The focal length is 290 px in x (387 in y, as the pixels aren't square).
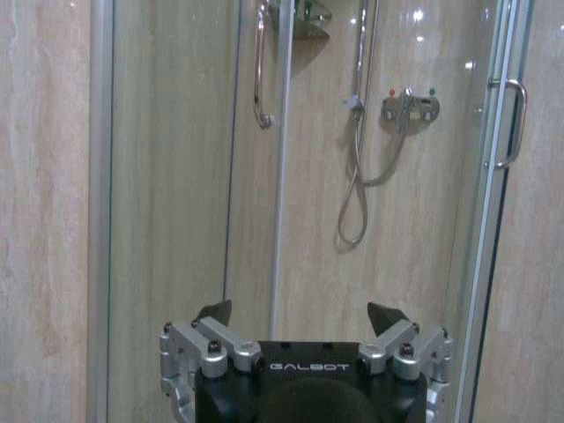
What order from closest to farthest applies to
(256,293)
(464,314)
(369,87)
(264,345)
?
(264,345) → (464,314) → (369,87) → (256,293)

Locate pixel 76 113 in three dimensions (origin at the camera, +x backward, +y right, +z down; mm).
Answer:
(-635, -469, -171)

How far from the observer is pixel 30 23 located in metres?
0.555

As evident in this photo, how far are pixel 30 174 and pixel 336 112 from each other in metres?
1.041

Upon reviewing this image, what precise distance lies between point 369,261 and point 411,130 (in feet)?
1.386

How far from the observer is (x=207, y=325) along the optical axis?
151 millimetres

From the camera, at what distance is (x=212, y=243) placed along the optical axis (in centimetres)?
104.6

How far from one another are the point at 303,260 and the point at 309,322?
0.211 meters

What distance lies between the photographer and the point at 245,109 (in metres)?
1.131

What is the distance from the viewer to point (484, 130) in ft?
2.263

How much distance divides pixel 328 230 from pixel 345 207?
0.354ft

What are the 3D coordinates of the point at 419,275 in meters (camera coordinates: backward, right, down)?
(-1.103, 0.515, 0.174)

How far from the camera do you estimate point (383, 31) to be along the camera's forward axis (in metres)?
1.175

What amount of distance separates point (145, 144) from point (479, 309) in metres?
0.896

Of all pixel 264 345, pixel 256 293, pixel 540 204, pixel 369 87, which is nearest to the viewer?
pixel 264 345

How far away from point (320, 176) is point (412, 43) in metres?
0.538

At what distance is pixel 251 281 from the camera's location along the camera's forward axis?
50.63 inches

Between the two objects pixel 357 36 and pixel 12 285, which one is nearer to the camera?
pixel 12 285

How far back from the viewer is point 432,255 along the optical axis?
1.086 metres

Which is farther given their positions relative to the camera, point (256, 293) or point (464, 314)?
point (256, 293)

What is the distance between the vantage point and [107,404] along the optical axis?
72.2 cm

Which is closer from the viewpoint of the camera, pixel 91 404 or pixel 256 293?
pixel 91 404

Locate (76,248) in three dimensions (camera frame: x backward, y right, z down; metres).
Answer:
(-0.662, -0.489, 0.057)
